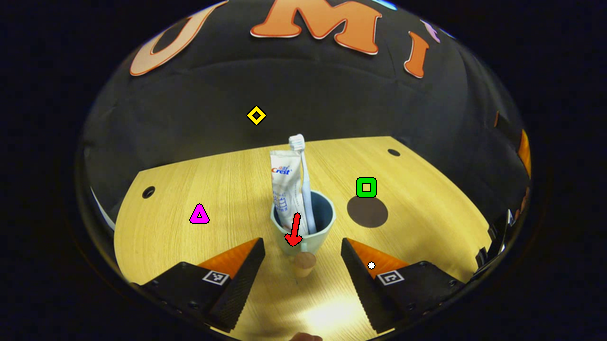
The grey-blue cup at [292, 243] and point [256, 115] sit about 38.6 cm from each other.
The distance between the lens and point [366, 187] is 38.0 cm.
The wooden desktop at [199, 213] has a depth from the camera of 27.7 cm.
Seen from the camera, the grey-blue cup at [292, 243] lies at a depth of 17.4 cm.
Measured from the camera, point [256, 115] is 39.6 cm away.
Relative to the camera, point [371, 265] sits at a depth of 8.4 cm.
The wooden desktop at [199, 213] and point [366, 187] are 42.4 cm apart.
